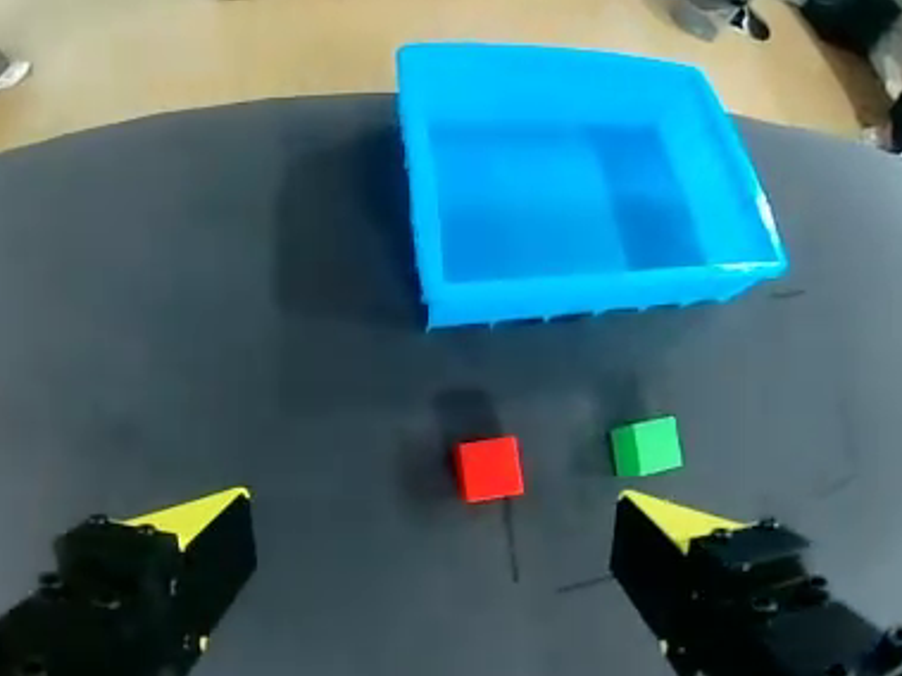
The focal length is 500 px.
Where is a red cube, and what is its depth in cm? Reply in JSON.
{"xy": [486, 470], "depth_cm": 24.2}
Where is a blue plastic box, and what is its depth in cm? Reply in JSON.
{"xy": [581, 193], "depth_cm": 33.2}
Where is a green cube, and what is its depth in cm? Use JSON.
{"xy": [646, 443], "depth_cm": 25.4}
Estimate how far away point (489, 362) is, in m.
0.290
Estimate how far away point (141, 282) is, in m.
0.281
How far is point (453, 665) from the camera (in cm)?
23.0
